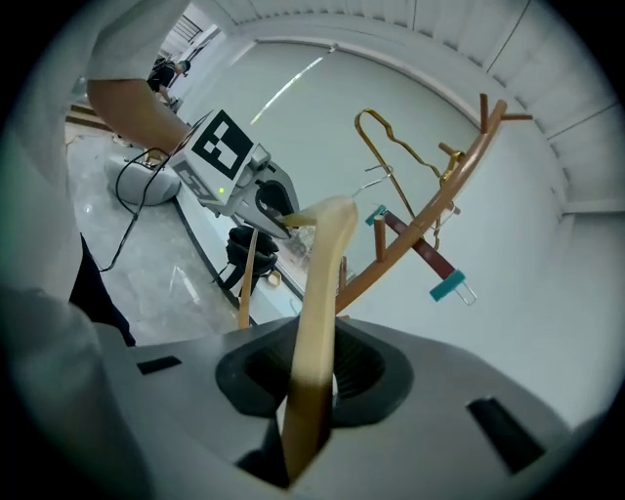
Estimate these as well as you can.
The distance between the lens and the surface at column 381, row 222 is 8.1 inches.
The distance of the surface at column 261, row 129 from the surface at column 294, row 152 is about 19.5 inches.
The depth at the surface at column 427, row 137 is 30.3 inches.
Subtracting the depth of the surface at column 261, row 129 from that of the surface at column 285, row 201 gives -35.6 inches.
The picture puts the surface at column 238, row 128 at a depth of 4.6 inches.
